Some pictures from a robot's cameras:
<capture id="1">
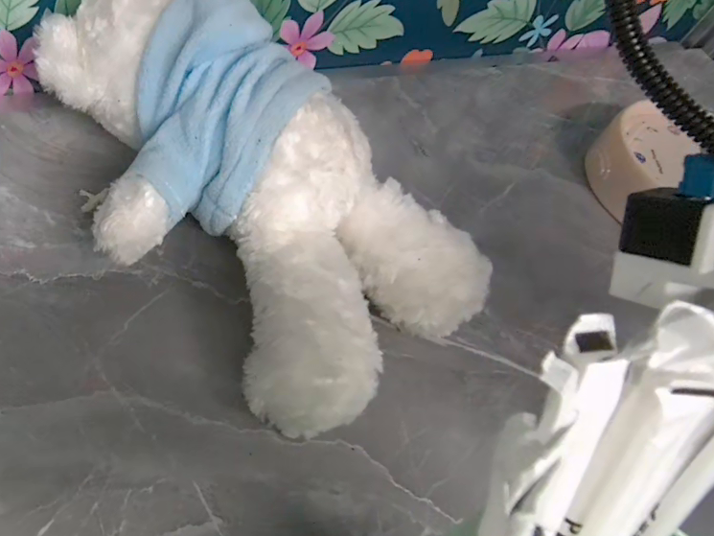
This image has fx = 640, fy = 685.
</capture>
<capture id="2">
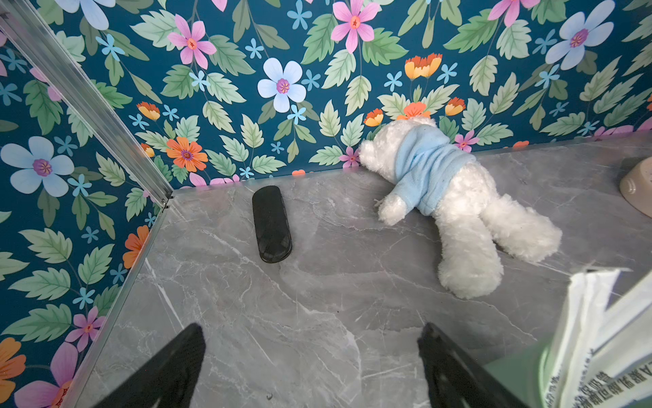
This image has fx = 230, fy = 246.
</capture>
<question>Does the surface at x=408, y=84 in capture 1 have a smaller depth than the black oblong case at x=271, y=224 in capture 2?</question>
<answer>no</answer>
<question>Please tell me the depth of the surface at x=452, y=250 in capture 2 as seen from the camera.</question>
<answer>31.5 cm</answer>
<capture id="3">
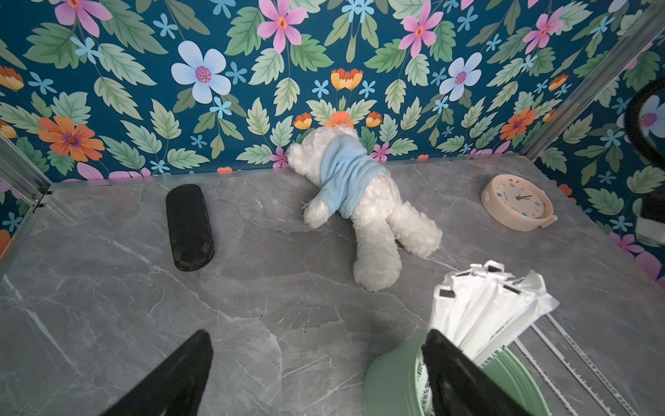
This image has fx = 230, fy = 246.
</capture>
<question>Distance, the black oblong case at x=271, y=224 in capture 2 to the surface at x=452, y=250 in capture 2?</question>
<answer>28.3 cm</answer>
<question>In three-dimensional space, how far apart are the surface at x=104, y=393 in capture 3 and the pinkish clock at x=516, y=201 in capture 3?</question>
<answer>75.1 cm</answer>
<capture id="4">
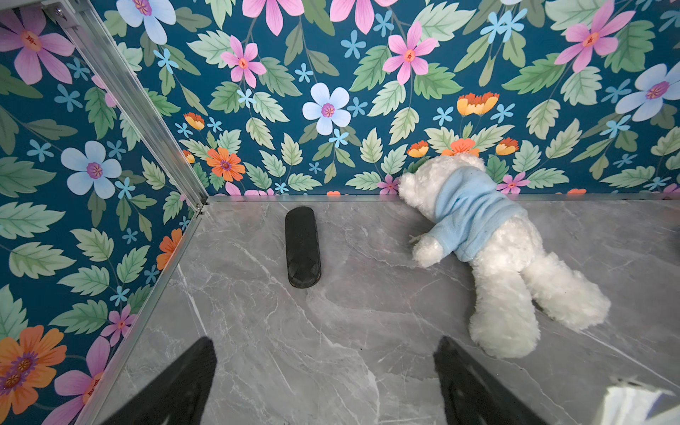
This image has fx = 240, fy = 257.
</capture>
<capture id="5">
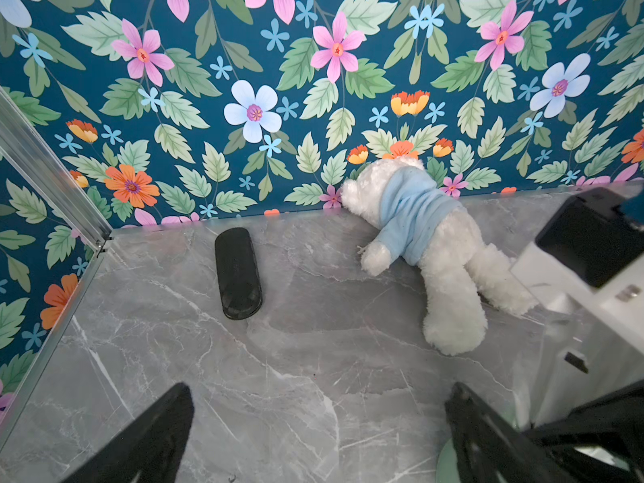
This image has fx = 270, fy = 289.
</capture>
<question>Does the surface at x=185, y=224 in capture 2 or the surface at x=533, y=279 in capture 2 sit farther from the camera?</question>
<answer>the surface at x=185, y=224 in capture 2</answer>
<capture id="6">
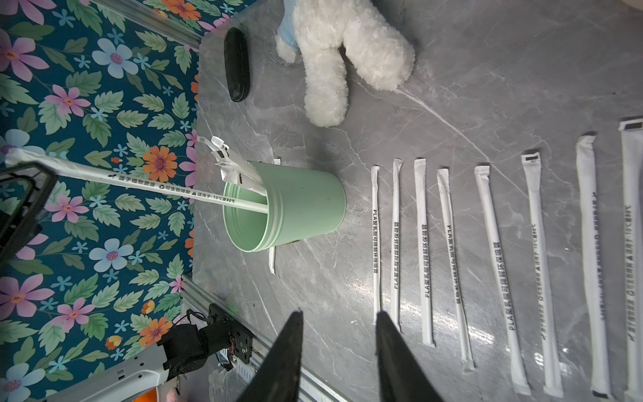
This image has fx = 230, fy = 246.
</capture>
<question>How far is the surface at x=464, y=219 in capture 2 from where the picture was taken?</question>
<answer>32.1 cm</answer>
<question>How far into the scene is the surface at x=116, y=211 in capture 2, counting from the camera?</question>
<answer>46.5 cm</answer>
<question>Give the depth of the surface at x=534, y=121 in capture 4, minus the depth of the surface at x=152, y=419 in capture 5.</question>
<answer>31.7 cm</answer>
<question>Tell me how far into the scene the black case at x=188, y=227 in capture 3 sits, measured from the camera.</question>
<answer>37.6 cm</answer>
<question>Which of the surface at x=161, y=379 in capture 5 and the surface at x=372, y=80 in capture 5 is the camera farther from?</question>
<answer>the surface at x=372, y=80 in capture 5</answer>
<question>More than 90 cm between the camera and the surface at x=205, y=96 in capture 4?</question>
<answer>no</answer>
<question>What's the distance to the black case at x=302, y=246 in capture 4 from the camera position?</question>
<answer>42.5 cm</answer>
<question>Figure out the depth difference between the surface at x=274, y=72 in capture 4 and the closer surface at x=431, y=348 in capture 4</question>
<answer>5.3 cm</answer>
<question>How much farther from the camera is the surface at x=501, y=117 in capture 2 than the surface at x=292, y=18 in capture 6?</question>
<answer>13.7 cm</answer>
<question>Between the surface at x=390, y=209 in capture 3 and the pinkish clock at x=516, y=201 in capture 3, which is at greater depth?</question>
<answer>the pinkish clock at x=516, y=201 in capture 3</answer>
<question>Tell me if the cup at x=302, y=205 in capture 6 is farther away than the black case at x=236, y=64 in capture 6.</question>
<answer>no</answer>
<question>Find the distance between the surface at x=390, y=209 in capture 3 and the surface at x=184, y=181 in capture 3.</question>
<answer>41.2 cm</answer>
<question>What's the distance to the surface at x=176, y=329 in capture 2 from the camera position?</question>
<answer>34.8 cm</answer>
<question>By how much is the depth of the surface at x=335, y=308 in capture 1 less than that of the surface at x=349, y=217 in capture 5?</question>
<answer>16.2 cm</answer>
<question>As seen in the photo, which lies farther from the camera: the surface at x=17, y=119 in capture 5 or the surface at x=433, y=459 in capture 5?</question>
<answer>the surface at x=17, y=119 in capture 5</answer>
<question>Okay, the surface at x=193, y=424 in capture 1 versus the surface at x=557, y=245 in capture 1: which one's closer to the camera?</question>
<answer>the surface at x=193, y=424 in capture 1</answer>
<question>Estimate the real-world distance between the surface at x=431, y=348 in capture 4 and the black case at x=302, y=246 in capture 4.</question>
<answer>24.6 cm</answer>
